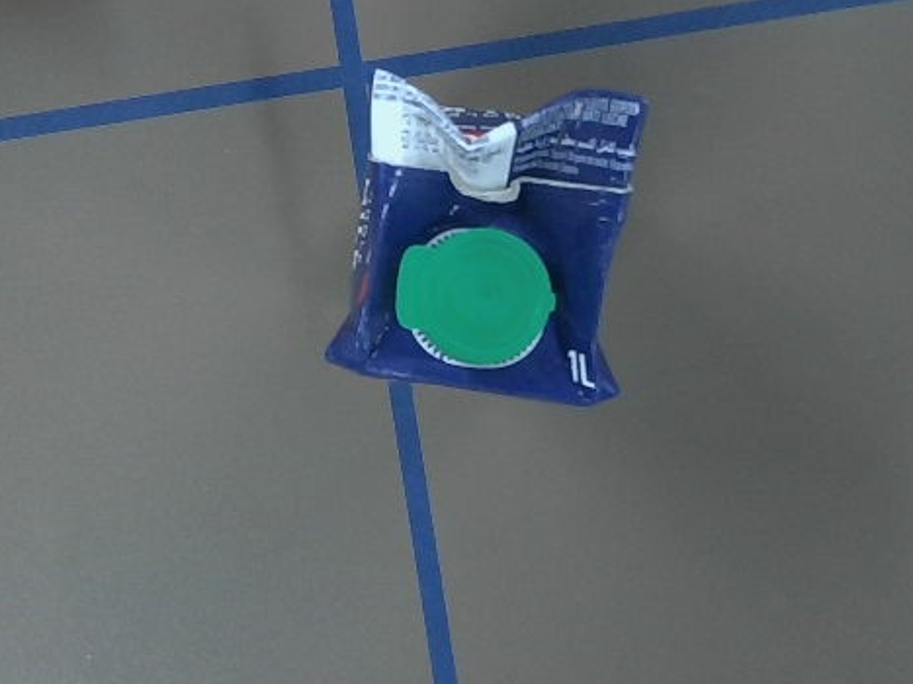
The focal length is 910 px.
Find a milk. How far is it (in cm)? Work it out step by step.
Pixel: (487, 272)
Endpoints: (357, 224), (614, 250)
Span in pixels = √((614 − 357)² + (250 − 224)²) = 258 px
Actual span ≈ 6.0 cm
Depth = focal length × actual span / span in pixels = 910 × 6.0 / 258 = 21.2 cm
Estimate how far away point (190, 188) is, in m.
0.401
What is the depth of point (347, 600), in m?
0.394
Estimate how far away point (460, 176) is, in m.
0.207
